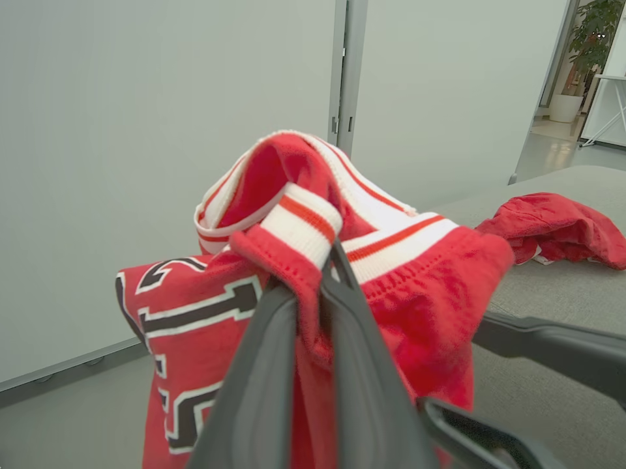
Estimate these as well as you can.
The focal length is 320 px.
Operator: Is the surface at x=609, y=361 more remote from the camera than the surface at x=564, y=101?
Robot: no
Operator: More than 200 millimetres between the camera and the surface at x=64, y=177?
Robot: yes
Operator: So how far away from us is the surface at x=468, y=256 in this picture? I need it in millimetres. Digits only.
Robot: 107
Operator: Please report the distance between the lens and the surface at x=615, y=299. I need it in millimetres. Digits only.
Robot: 402
